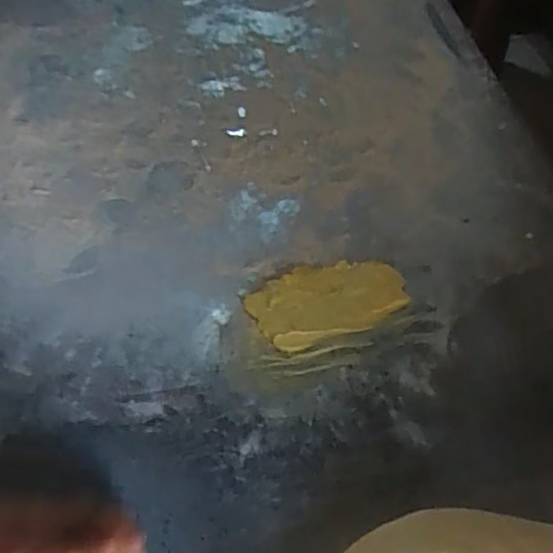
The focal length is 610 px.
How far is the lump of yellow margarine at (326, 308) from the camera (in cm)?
57.6
